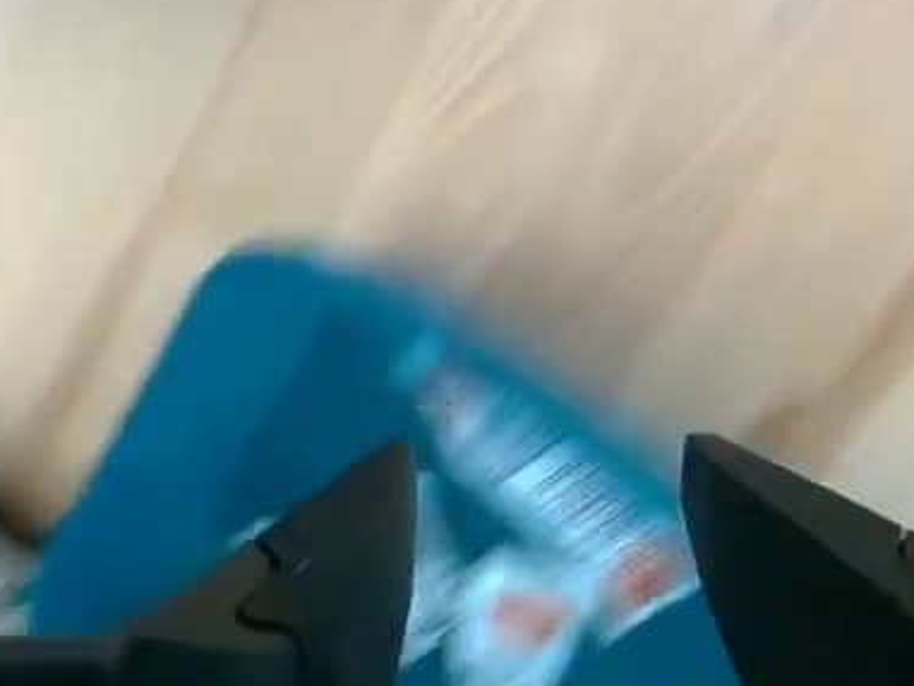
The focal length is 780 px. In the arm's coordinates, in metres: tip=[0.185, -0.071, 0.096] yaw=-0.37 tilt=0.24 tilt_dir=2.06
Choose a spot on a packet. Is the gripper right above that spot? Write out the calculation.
Packet: at (524, 476)
Where the gripper would land: (582, 325)
Gap right in the picture ≈ -0.015 m
Gap up in the picture ≈ -0.041 m
Picture right, in the arm's axes = (cos(yaw), sin(yaw)) = (cos(-0.37), sin(-0.37)) = (0.932, -0.362)
Picture up, in the arm's axes = (-sin(yaw), cos(yaw)) = (0.362, 0.932)
Move = gap right * picture right + gap up * picture up = -0.015 * (0.932, -0.362) + (-0.041) * (0.362, 0.932) = (-0.029, -0.033) m
Target = tip + move = (0.185, -0.071) + (-0.029, -0.033) = (0.156, -0.104) m
Distance to move = sqrt((-0.029)^2 + (-0.033)^2) = 0.044 m
Lined up (within 0.02 m)? 0.044 >= 0.02, so no
